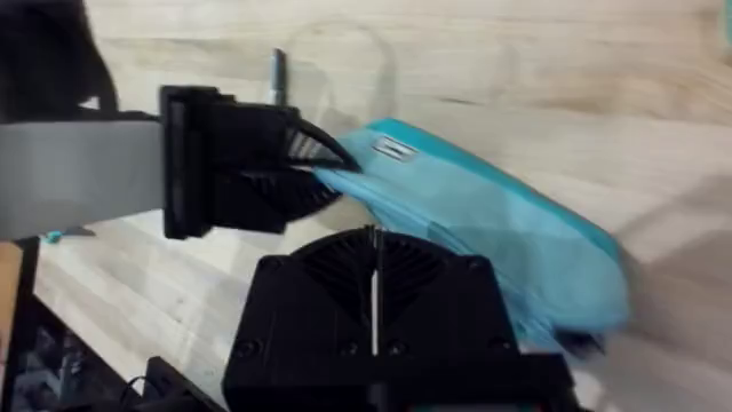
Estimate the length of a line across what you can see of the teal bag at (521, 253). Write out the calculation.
Real size ≈ 22.4 cm
Opposite edges: (365, 128), (614, 327)
Apparent size = √((614 − 365)² + (327 − 128)²) = 319 px
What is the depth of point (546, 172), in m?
0.302
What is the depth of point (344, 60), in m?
0.409
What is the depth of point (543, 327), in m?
0.213
